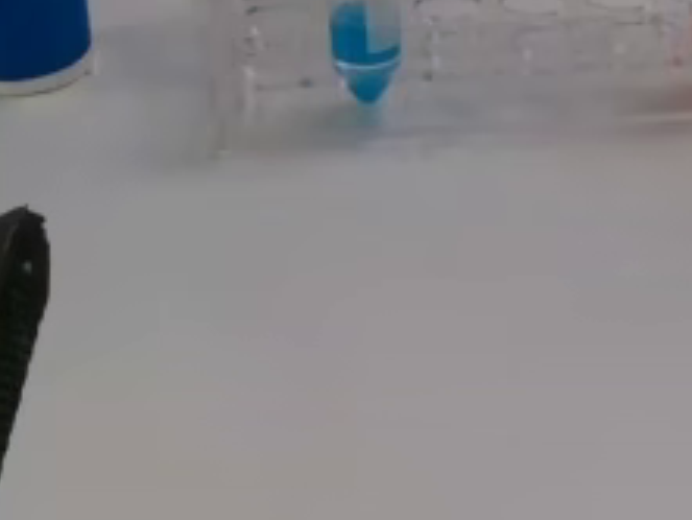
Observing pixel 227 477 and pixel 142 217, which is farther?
pixel 142 217

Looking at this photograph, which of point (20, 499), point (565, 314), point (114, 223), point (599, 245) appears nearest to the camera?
point (20, 499)

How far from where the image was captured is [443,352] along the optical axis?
0.323 m

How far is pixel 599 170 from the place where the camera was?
0.394m

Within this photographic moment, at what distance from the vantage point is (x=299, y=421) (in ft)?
0.996

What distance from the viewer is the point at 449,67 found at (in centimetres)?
40.7

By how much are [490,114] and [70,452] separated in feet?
0.717

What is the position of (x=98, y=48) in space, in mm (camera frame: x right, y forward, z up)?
(-121, 496, 103)

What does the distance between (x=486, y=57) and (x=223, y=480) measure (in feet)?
0.669

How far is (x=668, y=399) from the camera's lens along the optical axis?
30.2cm

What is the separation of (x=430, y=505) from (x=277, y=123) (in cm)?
20.4

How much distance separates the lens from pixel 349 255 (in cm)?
36.2

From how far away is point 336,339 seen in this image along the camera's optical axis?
1.081 feet

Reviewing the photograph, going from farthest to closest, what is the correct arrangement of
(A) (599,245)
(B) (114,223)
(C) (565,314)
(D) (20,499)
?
(B) (114,223) > (A) (599,245) > (C) (565,314) > (D) (20,499)

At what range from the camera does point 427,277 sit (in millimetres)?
351

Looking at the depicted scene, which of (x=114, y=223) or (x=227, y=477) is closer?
(x=227, y=477)

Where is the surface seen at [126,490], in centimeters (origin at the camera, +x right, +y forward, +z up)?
(-6.3, 28.8, -6.6)

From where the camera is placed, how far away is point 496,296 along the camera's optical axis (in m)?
0.342

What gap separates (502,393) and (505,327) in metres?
0.029

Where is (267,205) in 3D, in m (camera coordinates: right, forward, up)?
(-0.030, 0.389, 0.021)

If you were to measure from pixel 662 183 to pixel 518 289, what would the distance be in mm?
84

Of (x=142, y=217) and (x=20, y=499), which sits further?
(x=142, y=217)

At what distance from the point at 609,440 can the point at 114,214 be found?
204 mm
